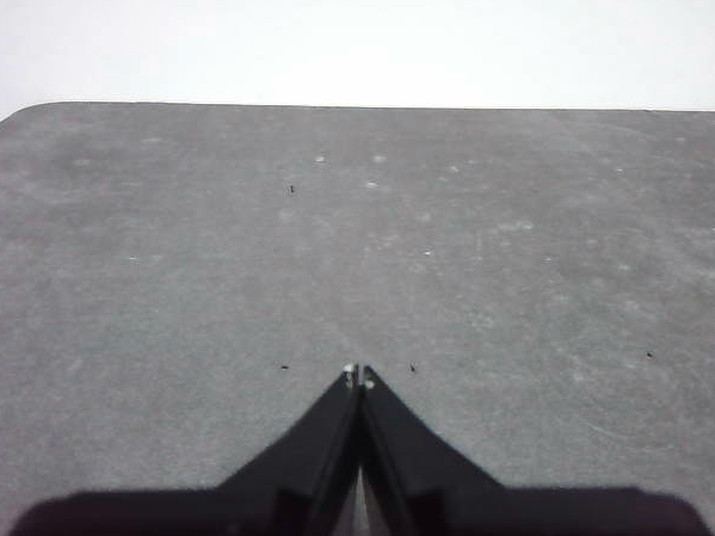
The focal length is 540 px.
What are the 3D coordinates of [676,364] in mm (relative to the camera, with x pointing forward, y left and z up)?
(323, -189, -58)

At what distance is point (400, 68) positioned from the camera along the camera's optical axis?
711 millimetres

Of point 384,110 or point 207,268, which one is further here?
point 384,110

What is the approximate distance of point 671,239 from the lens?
456mm

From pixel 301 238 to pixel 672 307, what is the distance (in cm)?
27.1

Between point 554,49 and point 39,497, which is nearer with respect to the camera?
point 39,497

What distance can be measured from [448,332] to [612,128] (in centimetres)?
50.5

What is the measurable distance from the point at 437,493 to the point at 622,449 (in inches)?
9.86

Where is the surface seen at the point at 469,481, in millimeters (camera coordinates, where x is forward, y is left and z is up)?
(80, -17, -32)

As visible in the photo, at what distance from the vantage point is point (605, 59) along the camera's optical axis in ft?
2.375

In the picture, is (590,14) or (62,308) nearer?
(62,308)

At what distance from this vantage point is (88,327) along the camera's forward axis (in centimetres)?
32.7

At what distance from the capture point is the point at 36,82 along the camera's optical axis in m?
0.687

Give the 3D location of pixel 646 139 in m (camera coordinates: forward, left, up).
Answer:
(0.671, -0.355, 0.159)

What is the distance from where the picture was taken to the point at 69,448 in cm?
25.4

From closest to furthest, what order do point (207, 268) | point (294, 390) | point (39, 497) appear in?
1. point (39, 497)
2. point (294, 390)
3. point (207, 268)

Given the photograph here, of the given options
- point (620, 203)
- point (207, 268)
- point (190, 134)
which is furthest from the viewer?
point (190, 134)

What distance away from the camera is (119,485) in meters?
0.238

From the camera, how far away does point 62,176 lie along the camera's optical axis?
50.8cm

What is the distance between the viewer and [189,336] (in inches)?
12.76

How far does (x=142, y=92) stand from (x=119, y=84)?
0.092 ft

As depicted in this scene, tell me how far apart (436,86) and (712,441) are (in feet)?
1.855

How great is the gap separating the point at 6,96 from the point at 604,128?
0.763 m
